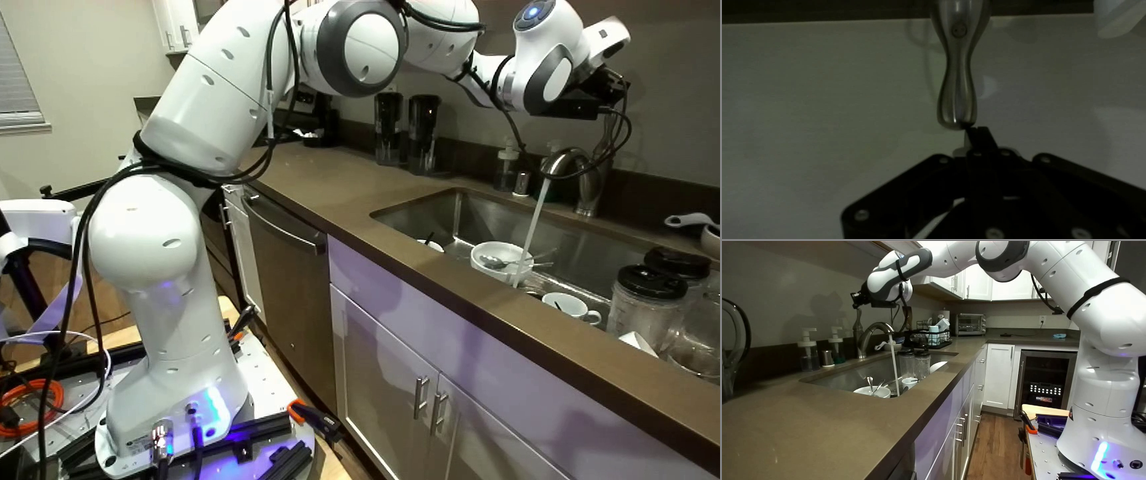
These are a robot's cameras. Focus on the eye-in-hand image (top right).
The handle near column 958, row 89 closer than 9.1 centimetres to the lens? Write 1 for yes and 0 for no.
0
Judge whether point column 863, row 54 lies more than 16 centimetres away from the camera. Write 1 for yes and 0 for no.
1
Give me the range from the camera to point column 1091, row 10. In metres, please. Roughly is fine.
0.27
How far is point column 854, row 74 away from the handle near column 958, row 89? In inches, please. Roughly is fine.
8
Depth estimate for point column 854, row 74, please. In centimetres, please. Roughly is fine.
31
